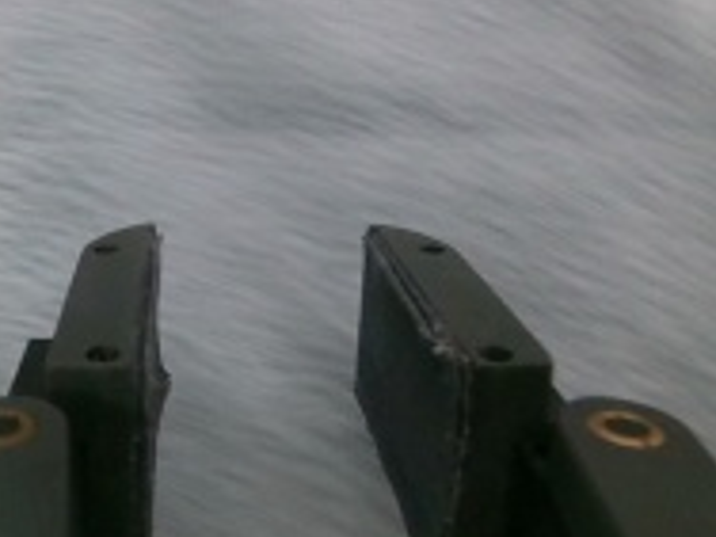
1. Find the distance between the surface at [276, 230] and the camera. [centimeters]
15
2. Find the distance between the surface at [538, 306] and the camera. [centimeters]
14
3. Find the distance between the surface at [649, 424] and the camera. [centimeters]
8
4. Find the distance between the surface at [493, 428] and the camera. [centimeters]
8
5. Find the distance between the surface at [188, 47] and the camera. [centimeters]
17
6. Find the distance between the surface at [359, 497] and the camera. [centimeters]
13
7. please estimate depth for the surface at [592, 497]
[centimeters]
7
